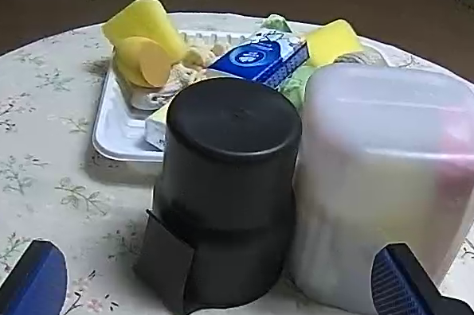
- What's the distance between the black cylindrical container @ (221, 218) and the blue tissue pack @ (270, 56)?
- ~18.6 centimeters.
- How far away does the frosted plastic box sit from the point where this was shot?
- ~22.0 centimeters.
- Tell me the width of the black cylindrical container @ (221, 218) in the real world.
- ~7.7 centimeters.
